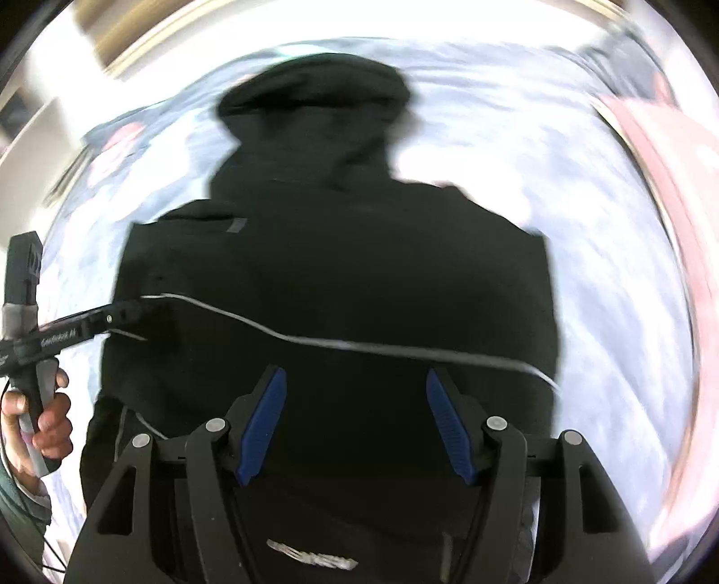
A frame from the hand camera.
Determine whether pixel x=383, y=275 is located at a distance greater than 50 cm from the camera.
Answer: No
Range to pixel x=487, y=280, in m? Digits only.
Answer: 0.180
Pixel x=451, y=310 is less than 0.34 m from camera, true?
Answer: Yes
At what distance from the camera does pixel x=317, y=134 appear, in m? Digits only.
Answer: 0.275
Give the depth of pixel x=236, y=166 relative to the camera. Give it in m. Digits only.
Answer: 0.283
